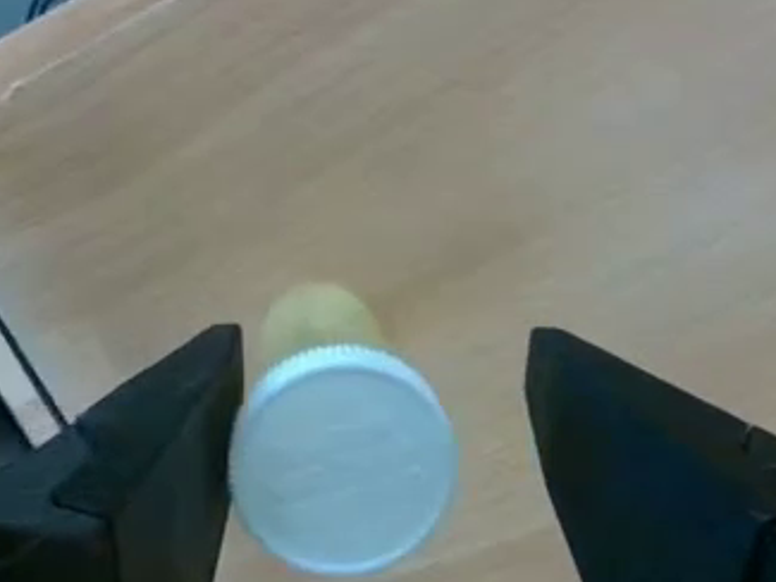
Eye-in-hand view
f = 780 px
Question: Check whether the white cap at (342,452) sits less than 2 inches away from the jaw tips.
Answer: Yep

